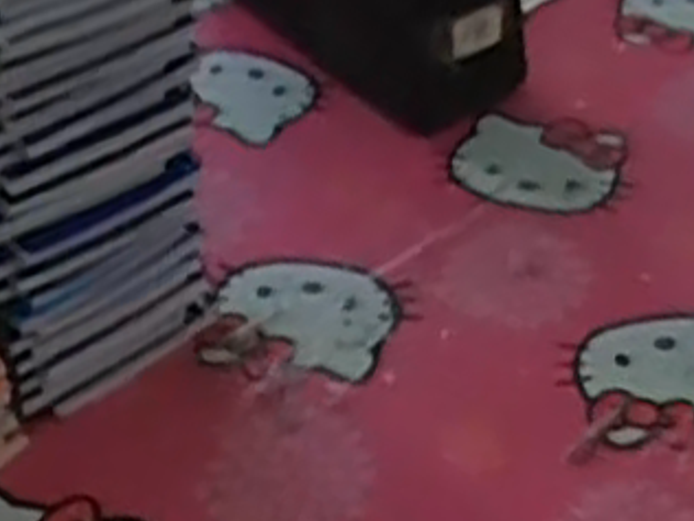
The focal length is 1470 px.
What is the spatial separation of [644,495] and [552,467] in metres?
0.036

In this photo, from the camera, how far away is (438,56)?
71.9 centimetres

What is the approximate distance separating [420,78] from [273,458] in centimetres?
23.7

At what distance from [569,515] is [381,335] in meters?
0.117

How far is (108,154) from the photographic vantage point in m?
0.546

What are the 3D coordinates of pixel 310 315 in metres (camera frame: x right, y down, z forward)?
(-0.015, 0.023, 0.630)

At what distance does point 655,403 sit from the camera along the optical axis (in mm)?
601

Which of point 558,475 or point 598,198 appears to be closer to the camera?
point 558,475

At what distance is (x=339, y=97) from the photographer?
2.483 feet

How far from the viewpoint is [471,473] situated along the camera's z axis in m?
0.571

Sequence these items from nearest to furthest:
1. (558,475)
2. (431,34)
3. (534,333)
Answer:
(558,475) < (534,333) < (431,34)

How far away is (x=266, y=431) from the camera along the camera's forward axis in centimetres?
58.5

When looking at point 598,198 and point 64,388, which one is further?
point 598,198

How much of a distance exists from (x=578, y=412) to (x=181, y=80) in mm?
206

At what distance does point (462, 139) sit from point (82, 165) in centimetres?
23.5

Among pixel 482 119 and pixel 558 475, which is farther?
pixel 482 119

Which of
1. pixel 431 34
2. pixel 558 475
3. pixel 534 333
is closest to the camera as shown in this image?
pixel 558 475

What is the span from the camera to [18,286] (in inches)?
21.37

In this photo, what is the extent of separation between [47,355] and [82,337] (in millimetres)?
16

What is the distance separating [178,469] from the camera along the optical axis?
57.4cm

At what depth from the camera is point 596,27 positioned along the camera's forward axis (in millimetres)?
799

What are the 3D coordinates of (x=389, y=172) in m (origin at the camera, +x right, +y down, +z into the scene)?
(0.021, -0.042, 0.709)

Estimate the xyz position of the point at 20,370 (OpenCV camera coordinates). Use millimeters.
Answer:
(-124, 42, 560)
